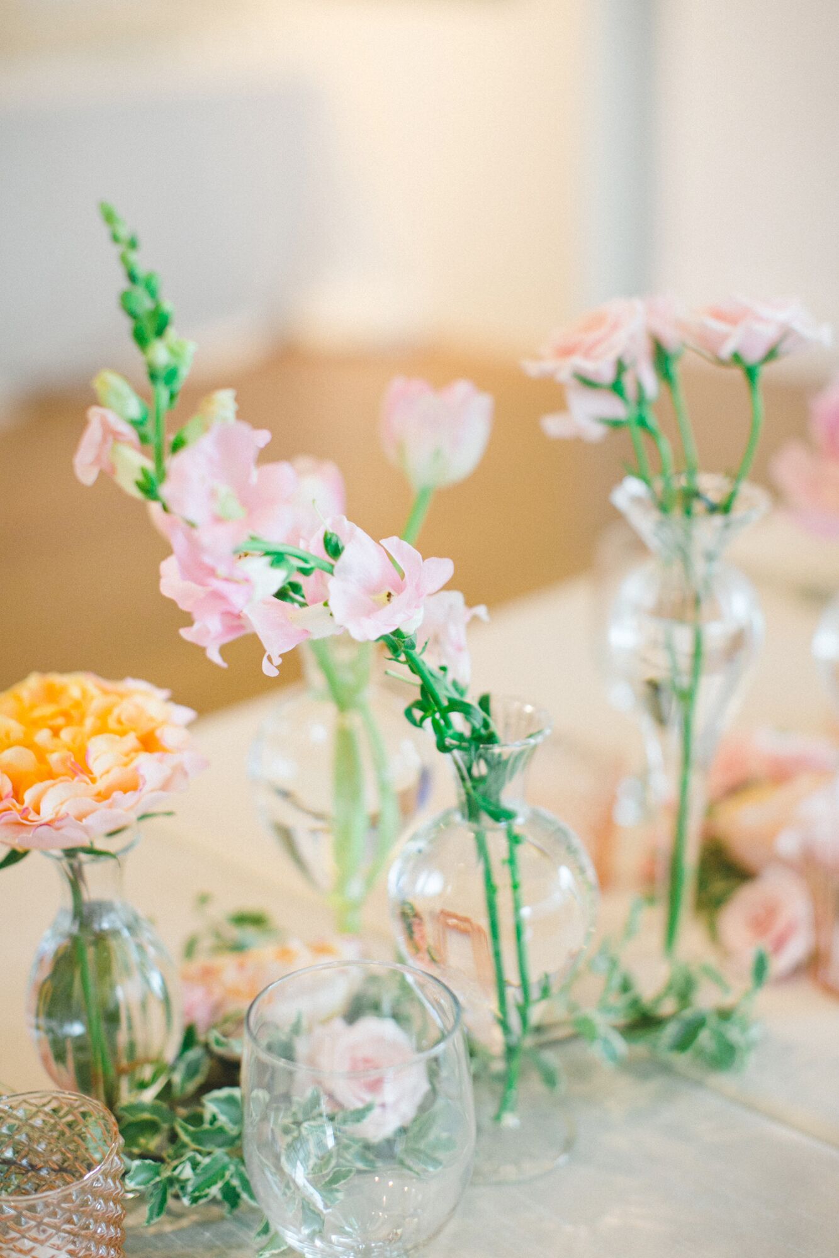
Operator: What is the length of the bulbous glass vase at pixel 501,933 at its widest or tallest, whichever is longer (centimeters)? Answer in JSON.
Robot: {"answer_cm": 15.3}
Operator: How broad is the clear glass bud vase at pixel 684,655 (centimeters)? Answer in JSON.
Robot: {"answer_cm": 5.3}
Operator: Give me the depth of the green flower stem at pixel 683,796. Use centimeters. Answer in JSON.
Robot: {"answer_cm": 79.1}
